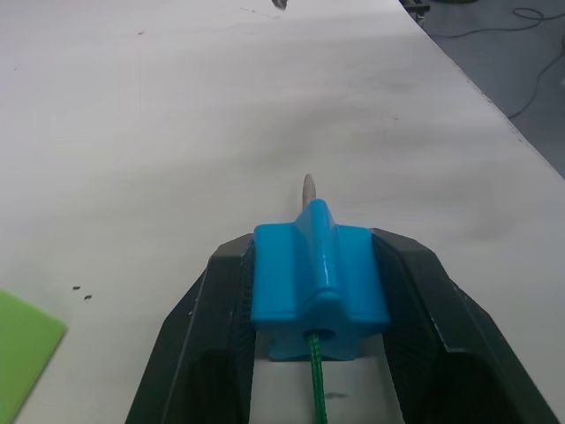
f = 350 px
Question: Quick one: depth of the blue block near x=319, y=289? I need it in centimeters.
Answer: 7.0 cm

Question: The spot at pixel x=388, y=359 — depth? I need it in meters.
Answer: 0.078 m

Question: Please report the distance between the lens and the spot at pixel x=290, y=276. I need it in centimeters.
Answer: 8.1 cm

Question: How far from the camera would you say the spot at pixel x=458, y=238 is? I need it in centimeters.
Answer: 11.5 cm

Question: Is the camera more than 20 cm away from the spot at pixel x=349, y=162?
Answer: no

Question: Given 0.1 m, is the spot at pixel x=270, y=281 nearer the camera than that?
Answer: yes

